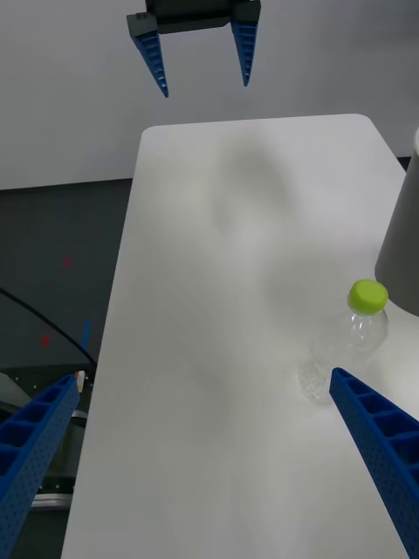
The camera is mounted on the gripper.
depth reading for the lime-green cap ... 30 centimetres.
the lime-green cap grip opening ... 3 centimetres.
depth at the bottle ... 32 centimetres.
